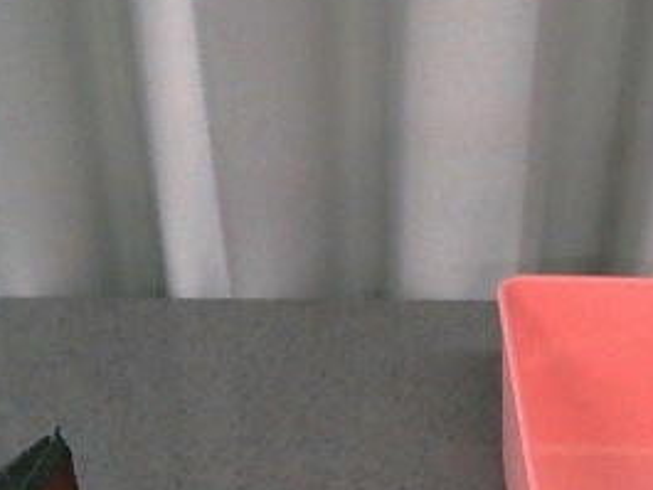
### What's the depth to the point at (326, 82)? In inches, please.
Around 24.8 in.

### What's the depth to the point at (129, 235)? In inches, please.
Around 27.9 in.

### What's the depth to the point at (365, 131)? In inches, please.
Around 25.7 in.

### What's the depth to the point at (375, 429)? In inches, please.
Around 22.1 in.

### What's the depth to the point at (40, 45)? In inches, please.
Around 24.7 in.

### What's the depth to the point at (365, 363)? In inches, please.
Around 24.5 in.

